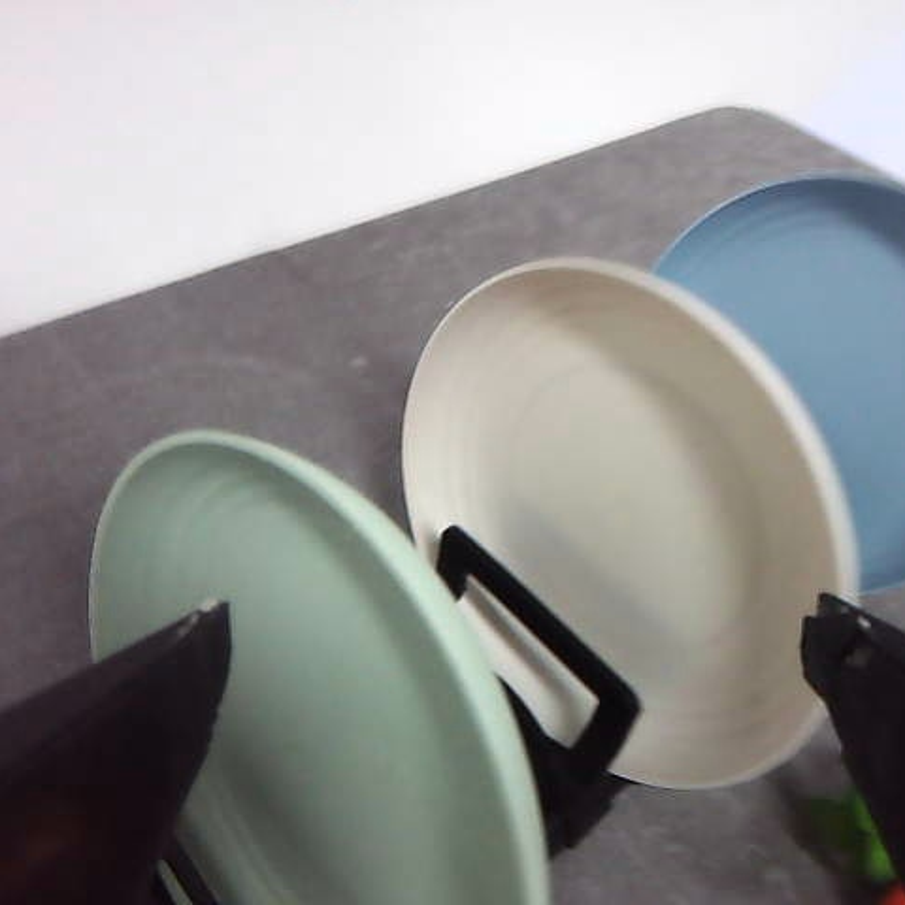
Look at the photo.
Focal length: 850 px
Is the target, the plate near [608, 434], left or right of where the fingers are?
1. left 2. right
2
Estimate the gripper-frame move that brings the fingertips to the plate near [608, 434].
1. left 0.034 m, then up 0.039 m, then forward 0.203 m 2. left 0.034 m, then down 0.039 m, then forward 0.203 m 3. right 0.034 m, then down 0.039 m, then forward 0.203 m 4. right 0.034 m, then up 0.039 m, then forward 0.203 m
3
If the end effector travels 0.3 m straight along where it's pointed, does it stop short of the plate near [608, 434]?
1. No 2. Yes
1
